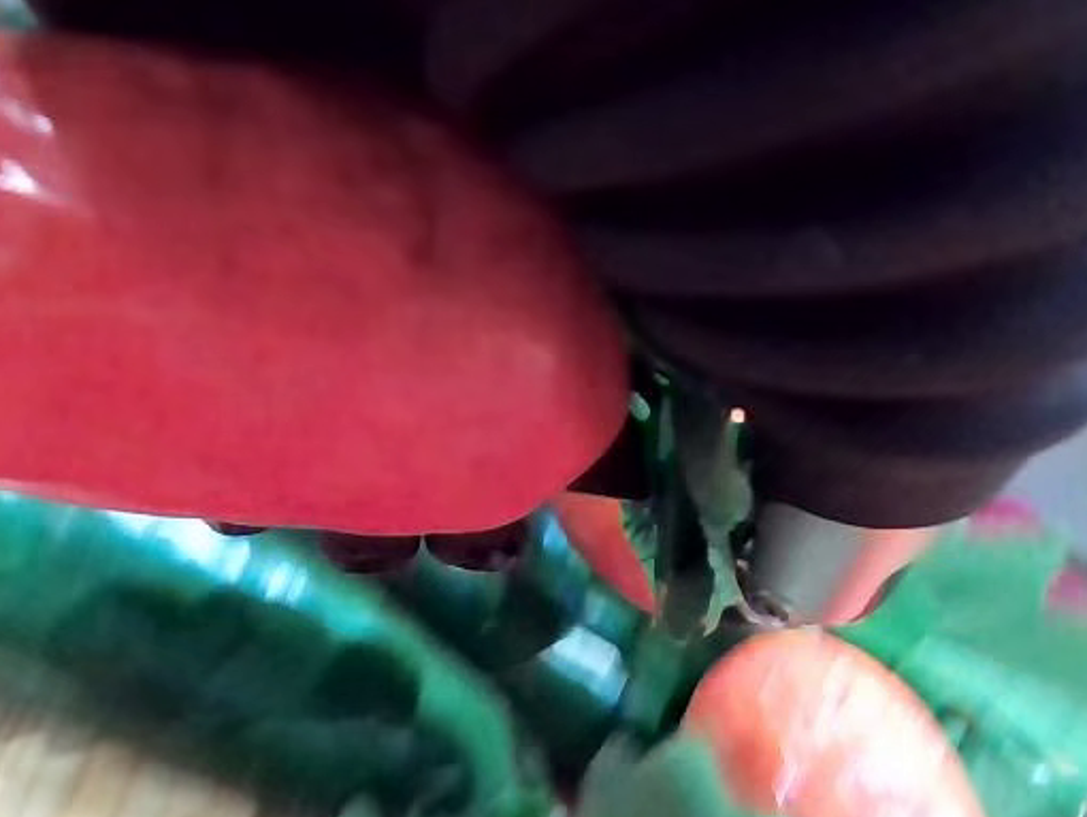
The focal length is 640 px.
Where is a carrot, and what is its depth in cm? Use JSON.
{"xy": [109, 274], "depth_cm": 6.0}
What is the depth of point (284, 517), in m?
0.079
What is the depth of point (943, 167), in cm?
4.8
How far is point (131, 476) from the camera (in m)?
0.075
